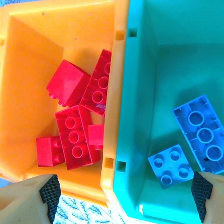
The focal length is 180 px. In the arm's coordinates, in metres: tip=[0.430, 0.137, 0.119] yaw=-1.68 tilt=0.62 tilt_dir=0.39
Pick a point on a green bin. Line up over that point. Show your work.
Green bin: at (141, 55)
Spot straight below the gripper: (153, 158)
Offset right in the picture ≈ 0.004 m
Offset up in the picture ≈ 0.076 m
Picture right, in the arm's axes = (cos(yaw), sin(yaw)) = (cos(-1.68), sin(-1.68)) = (-0.109, -0.994)
Picture up, in the arm's axes = (-sin(yaw), cos(yaw)) = (0.994, -0.109)
Move = offset right × picture right + offset up × picture up = 0.004 × (-0.109, -0.994) + 0.076 × (0.994, -0.109) = (0.075, -0.012) m
New position = tip + move = (0.430, 0.137) + (0.075, -0.012) = (0.505, 0.125) m
Distance to move = √(0.075² + (-0.012)²) = 0.076 m
Lined up already (within 0.02 m)? 0.076 ≥ 0.02, so no
